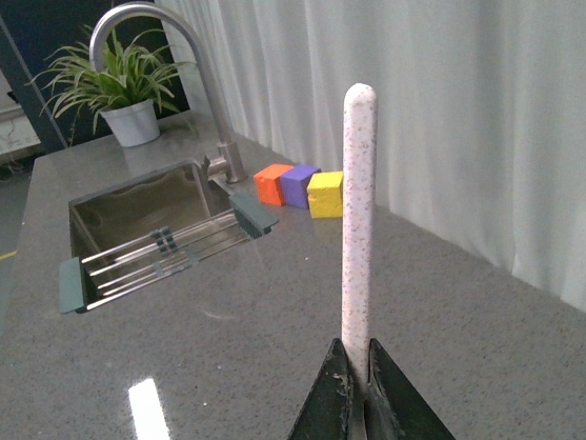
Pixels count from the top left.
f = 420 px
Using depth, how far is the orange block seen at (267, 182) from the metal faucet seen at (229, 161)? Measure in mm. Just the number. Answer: 172
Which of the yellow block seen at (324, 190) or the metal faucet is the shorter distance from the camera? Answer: yellow block
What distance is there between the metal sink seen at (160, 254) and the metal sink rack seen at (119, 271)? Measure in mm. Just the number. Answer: 85
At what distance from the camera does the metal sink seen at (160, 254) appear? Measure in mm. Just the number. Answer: 859
